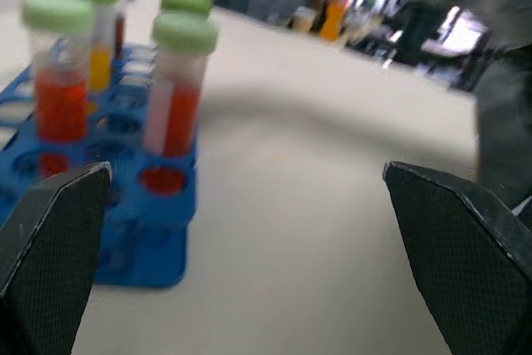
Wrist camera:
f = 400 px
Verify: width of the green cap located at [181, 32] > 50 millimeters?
No
